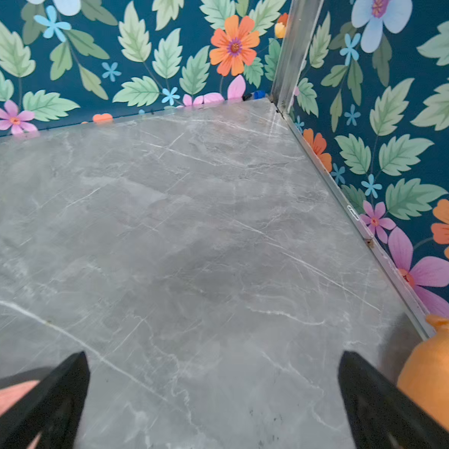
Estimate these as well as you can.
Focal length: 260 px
How do I reposition the tool tip sideways and up or down so it's aimed at the orange plush toy? [cm] Use signs: + is left and up. -> [-18.5, -11.4]
If the hand keeps moving straight where it points, how far until the fingertips are level with the orange plush toy? [cm] -> 6.8
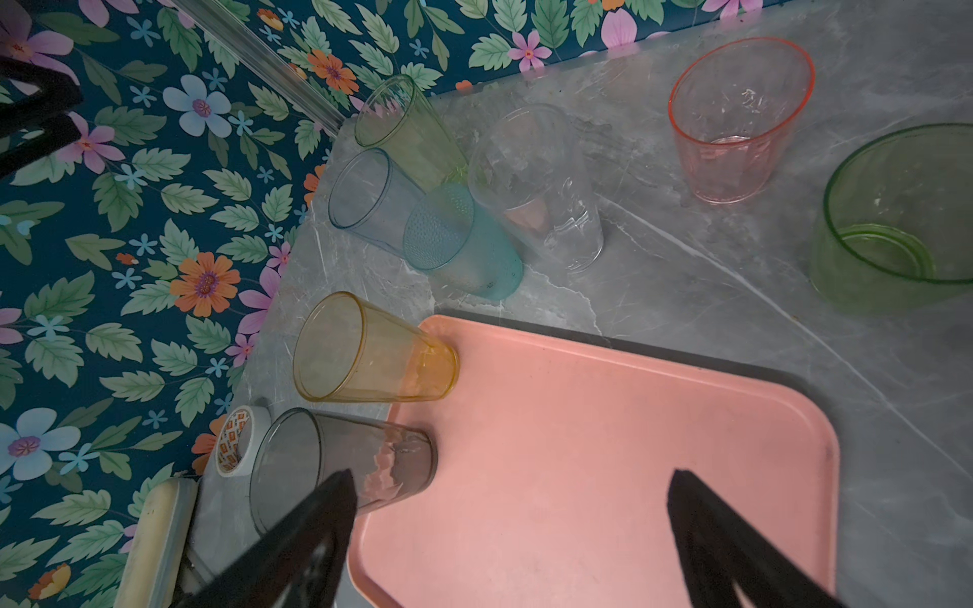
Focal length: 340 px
If the hand keeps moving straight where it points, how far until the fingertips are level with the tray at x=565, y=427? [cm] -> 15.8
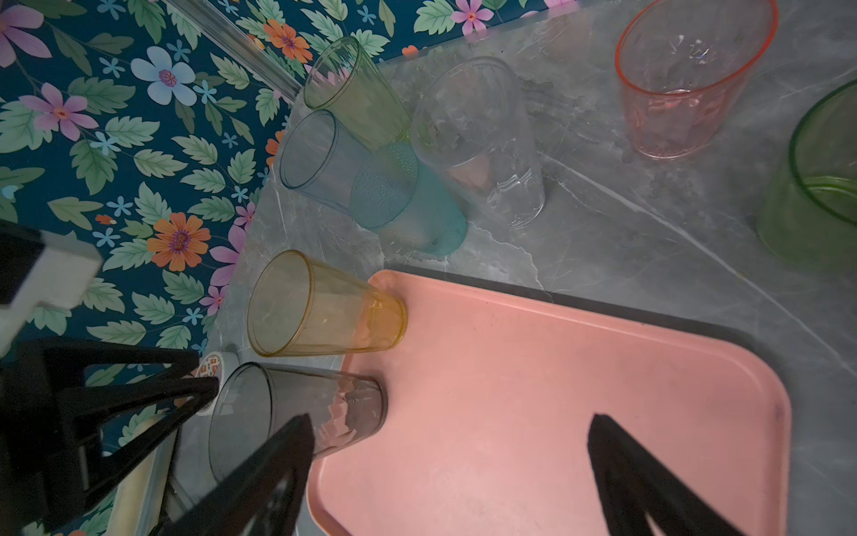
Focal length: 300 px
If the hand keeps moving straight where it points, how far until the fingertips are level with the tray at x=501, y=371? [cm] -> 14.6
